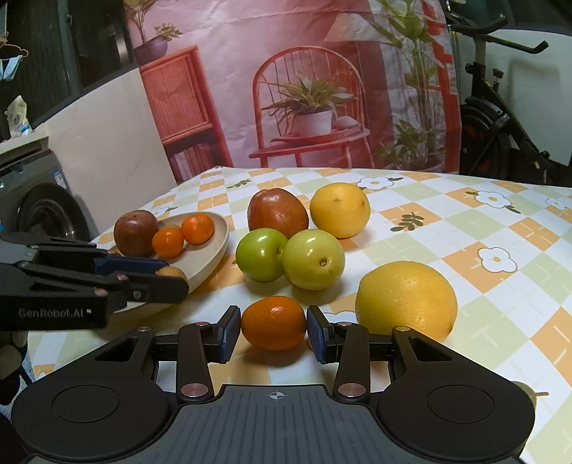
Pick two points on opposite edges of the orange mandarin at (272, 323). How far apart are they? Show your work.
Physical size ≈ 3.3 cm
Opposite edges: (271, 296), (275, 352)
Size in the image = √((275 − 271)² + (352 − 296)²) = 56 px
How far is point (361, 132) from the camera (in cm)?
90.0
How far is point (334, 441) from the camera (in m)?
0.040
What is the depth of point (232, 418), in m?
0.047
